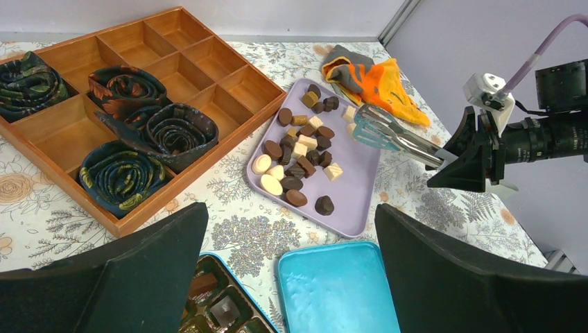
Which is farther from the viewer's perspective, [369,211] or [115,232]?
[369,211]

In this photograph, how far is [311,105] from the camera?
59.7cm

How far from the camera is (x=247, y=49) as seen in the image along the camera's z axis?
2.070 feet

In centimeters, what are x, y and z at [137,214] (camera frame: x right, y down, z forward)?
(-17.8, 5.0, 33.4)

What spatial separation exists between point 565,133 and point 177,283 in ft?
1.555

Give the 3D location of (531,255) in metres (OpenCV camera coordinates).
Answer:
(0.520, 0.189, 0.649)

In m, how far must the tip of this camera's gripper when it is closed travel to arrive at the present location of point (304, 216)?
0.326

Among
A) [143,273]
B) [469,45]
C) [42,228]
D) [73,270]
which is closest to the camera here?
[73,270]

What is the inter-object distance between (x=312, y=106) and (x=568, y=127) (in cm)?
39.1

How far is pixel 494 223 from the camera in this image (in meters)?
0.657

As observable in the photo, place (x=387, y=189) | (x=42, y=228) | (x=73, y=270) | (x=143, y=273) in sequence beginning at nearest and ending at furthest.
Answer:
1. (x=73, y=270)
2. (x=143, y=273)
3. (x=42, y=228)
4. (x=387, y=189)

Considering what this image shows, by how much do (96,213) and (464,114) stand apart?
19.97 inches

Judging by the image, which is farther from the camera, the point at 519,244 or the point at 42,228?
the point at 519,244

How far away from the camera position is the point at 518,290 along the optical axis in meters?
0.054

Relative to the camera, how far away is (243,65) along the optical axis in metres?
0.536

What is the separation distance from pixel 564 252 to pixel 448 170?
1.695 feet

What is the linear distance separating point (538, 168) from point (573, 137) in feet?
1.320

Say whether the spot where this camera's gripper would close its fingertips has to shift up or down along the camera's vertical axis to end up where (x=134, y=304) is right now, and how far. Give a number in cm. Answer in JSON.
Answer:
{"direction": "down", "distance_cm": 1.9}

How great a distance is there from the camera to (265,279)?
401 millimetres

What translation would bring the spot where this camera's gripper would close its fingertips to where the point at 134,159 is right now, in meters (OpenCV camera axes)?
(-0.198, -0.032, 0.219)

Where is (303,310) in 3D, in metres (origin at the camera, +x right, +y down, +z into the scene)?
(0.011, 0.188, 0.397)

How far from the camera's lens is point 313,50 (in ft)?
2.378

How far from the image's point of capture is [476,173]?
427mm

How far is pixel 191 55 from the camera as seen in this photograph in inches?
20.53

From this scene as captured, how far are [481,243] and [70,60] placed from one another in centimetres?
79.4

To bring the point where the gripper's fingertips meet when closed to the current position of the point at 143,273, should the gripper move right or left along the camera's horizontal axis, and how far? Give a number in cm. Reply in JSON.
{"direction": "left", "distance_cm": 4.2}
